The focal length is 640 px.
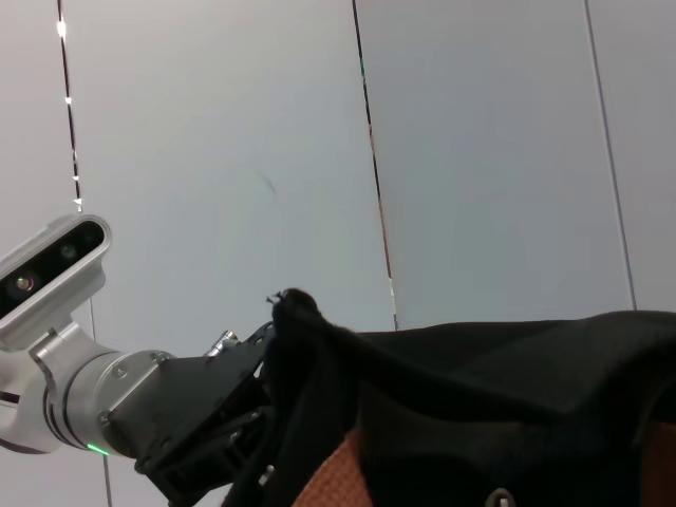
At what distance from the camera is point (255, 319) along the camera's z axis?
0.817m

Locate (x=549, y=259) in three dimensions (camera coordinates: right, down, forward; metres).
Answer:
(0.211, 0.005, 0.661)

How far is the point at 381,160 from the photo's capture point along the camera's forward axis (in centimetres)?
89.9

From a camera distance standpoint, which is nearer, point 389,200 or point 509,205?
point 509,205

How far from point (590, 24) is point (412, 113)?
0.890 feet

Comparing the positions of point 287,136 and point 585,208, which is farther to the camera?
point 287,136

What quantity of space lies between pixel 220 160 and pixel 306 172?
0.118 meters

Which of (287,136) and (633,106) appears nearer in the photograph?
(633,106)

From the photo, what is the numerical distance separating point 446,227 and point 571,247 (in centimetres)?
18.6

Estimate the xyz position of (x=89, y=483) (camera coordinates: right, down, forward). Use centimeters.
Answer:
(-28.3, 25.3, 71.6)

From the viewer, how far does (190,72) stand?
0.804 meters

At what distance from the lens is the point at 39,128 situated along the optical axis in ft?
2.380

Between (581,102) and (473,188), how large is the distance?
165mm

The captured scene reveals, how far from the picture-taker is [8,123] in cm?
71.3

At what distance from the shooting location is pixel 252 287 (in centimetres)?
81.8

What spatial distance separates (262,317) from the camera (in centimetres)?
82.1

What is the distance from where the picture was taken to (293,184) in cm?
85.1
